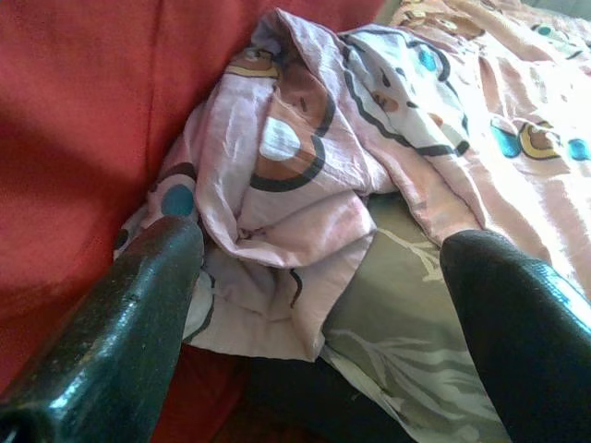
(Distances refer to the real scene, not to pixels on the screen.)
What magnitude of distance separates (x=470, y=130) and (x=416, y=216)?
143 millimetres

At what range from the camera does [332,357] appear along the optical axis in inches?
16.59

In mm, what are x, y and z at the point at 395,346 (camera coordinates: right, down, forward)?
(97, 122, 362)

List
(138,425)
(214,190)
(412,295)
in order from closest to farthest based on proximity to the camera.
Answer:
(138,425)
(214,190)
(412,295)

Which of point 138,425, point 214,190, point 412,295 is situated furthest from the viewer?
point 412,295

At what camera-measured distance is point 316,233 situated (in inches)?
12.09

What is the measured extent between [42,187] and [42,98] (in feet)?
0.171

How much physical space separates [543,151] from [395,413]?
13.85 inches

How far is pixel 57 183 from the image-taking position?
0.203m

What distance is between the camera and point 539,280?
0.069 m

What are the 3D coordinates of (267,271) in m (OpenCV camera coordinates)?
(-0.028, 0.047, 0.349)

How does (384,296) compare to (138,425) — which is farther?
(384,296)

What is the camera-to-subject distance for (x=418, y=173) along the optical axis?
354 mm

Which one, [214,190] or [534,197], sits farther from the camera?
[534,197]

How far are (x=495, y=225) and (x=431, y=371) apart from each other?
153 mm

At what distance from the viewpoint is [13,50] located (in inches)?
5.62

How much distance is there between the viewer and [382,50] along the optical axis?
0.403 m

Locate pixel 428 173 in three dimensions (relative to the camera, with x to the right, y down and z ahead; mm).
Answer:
(127, -46, 356)

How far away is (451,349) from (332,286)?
4.95 inches

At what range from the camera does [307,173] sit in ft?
0.976

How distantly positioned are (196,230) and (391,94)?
1.078ft

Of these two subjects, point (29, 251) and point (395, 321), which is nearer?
point (29, 251)

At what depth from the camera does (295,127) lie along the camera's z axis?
0.315 meters
